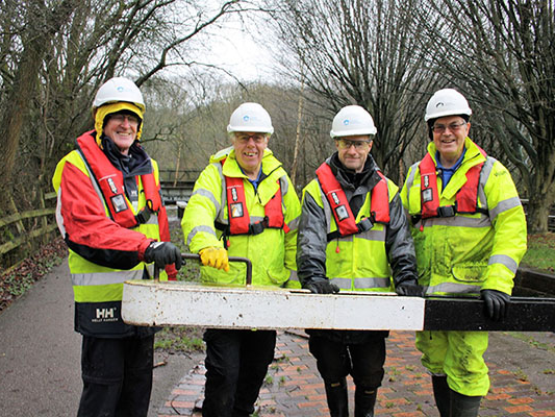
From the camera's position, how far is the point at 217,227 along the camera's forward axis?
3.49m

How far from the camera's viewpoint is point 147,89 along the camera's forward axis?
19689mm

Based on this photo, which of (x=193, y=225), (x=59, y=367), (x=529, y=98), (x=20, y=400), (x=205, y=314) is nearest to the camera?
(x=205, y=314)

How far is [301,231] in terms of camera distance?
133 inches

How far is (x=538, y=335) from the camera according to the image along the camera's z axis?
6.35 metres

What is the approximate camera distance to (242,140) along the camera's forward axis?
11.6 ft

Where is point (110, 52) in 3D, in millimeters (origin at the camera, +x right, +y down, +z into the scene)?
(-5100, -4766, 16110)

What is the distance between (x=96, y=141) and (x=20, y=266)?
26.6 feet

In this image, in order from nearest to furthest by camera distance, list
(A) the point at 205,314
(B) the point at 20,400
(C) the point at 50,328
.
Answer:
(A) the point at 205,314 < (B) the point at 20,400 < (C) the point at 50,328

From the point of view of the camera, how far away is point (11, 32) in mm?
7820

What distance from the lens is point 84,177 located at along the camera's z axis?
2923mm

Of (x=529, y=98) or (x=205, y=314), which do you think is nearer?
(x=205, y=314)

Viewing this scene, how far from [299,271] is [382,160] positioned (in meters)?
13.2

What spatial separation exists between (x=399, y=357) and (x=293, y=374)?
4.24ft

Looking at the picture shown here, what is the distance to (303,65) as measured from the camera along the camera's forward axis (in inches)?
619

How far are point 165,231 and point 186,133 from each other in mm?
23357

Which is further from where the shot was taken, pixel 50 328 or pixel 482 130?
pixel 482 130

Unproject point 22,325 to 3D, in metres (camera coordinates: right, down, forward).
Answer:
(-3.16, 1.45, 6.51)

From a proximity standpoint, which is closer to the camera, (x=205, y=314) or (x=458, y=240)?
(x=205, y=314)

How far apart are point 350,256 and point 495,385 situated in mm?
2327

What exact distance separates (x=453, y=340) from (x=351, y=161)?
131cm

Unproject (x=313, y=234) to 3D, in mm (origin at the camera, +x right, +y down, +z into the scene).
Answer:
(230, 161, 3329)

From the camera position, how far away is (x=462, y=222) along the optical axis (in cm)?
336
